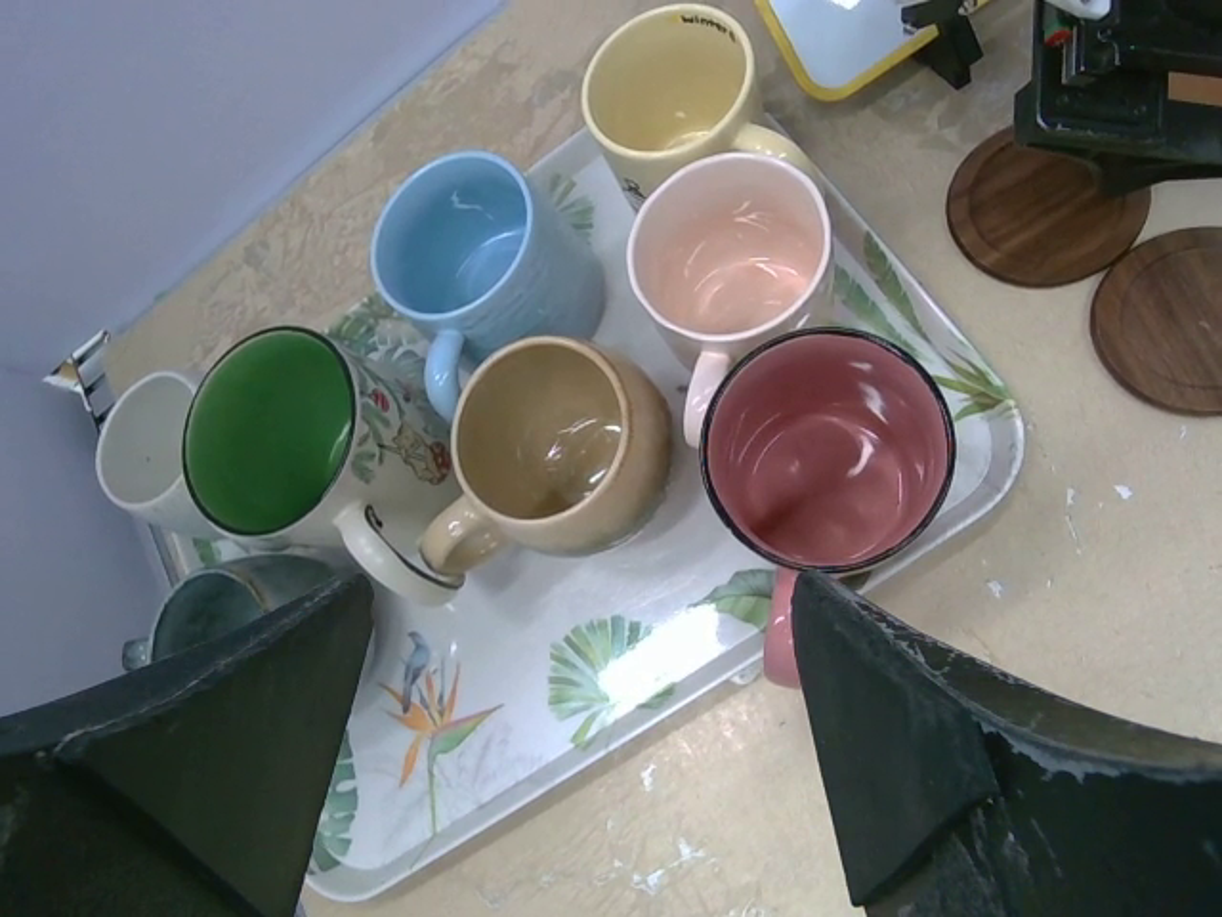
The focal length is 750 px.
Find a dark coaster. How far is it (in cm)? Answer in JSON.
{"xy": [1028, 214], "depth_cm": 36.6}
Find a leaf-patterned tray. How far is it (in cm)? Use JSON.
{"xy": [493, 696], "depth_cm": 40.3}
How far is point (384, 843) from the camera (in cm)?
40.8
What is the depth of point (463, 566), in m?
0.37
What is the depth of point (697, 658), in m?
0.37
